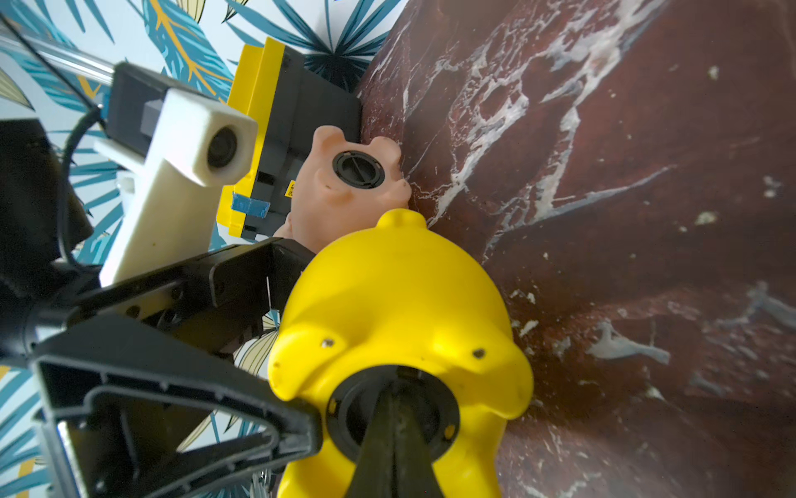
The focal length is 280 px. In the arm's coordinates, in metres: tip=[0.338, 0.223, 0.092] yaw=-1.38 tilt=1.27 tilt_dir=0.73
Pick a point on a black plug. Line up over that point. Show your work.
Black plug: at (433, 414)
Going straight down, the gripper lands at: (392, 404)
Gap right in the picture ~ 0.010 m
Gap up in the picture ~ -0.003 m
Picture right, in the arm's axes = (cos(yaw), sin(yaw)) = (cos(-1.38), sin(-1.38)) = (0.190, -0.982)
Picture up, in the arm's axes = (-sin(yaw), cos(yaw)) = (0.982, 0.190)
Move = gap right * picture right + gap up * picture up = 0.010 * (0.190, -0.982) + (-0.003) * (0.982, 0.190) = (-0.001, -0.010) m
New position = tip + move = (0.338, 0.223) + (-0.001, -0.010) = (0.337, 0.213) m
Length of the move = sqrt((-0.001)**2 + (-0.010)**2) = 0.010 m
Lined up before moving (within 0.02 m)? 0.010 < 0.02, so yes
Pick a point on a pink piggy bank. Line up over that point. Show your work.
Pink piggy bank: at (344, 190)
Going straight down, the gripper lands at: (392, 404)
Gap right in the picture ~ -0.065 m
Gap up in the picture ~ 0.130 m
Picture right, in the arm's axes = (cos(yaw), sin(yaw)) = (cos(-1.38), sin(-1.38)) = (0.190, -0.982)
Picture up, in the arm's axes = (-sin(yaw), cos(yaw)) = (0.982, 0.190)
Move = gap right * picture right + gap up * picture up = -0.065 * (0.190, -0.982) + 0.130 * (0.982, 0.190) = (0.115, 0.089) m
New position = tip + move = (0.338, 0.223) + (0.115, 0.089) = (0.453, 0.312) m
Length of the move = sqrt(0.115**2 + 0.089**2) = 0.145 m
Lined up before moving (within 0.02 m)? 0.145 >= 0.02, so no
